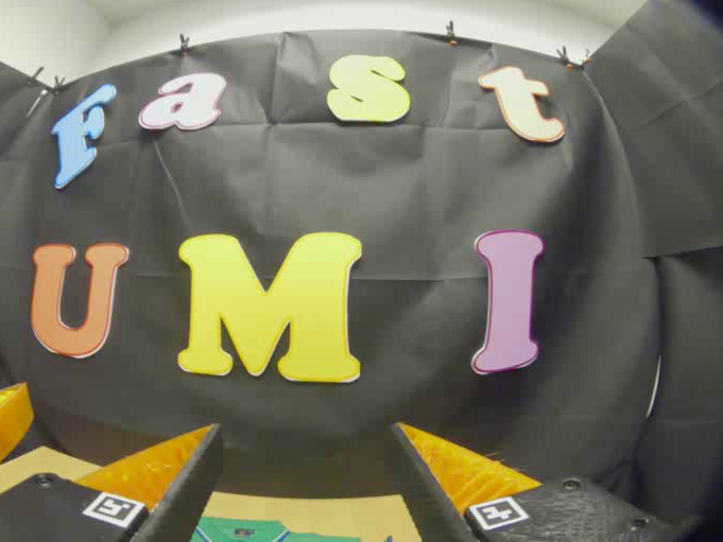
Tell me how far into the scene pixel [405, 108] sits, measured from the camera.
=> I'd estimate 69.7 centimeters.
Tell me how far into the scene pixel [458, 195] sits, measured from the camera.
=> I'd estimate 66.4 centimeters.
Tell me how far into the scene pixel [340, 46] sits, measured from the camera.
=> I'd estimate 71.9 centimeters.
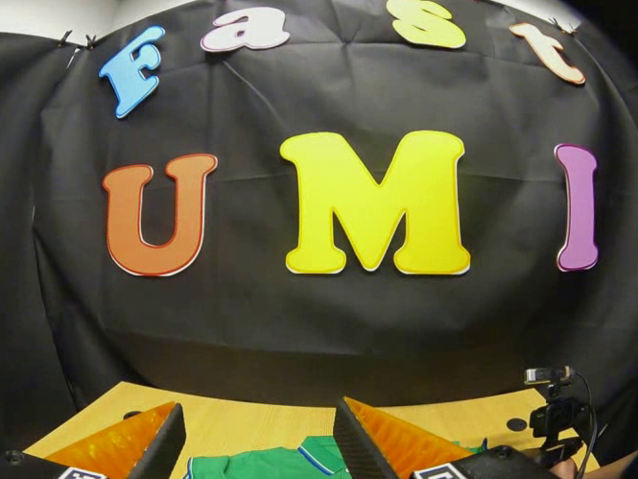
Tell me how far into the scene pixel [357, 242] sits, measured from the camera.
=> I'd estimate 54.7 centimeters.
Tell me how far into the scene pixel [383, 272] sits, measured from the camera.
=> I'd estimate 54.5 centimeters.
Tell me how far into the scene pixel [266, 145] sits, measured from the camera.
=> I'd estimate 56.7 centimeters.
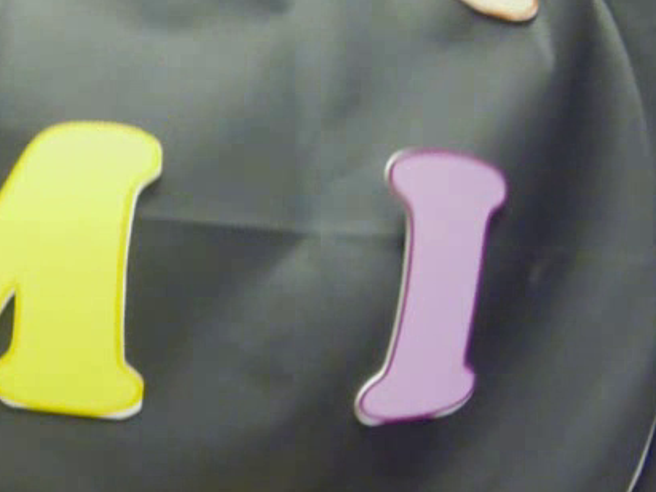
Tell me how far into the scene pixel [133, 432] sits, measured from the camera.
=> I'd estimate 41.8 centimeters.
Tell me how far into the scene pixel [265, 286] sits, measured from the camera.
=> I'd estimate 48.2 centimeters.
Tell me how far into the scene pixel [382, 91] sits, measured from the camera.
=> I'd estimate 56.9 centimeters.
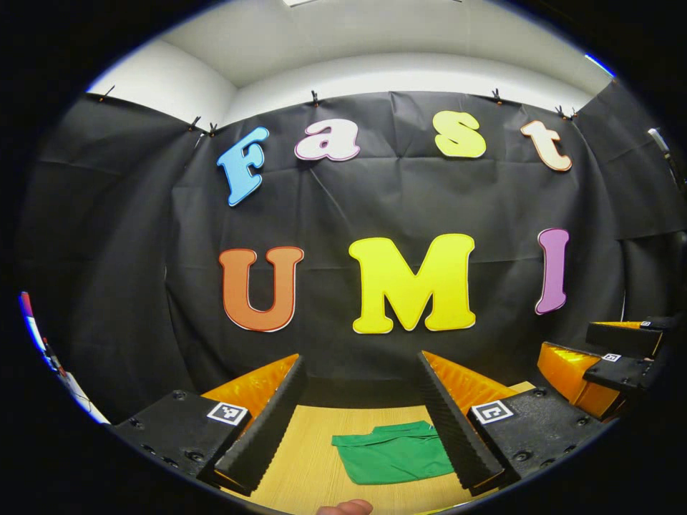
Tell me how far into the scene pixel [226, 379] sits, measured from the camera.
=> I'd estimate 65.8 centimeters.
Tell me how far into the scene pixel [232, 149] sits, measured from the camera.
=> I'd estimate 76.2 centimeters.
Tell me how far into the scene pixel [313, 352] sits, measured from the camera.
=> I'd estimate 61.8 centimeters.
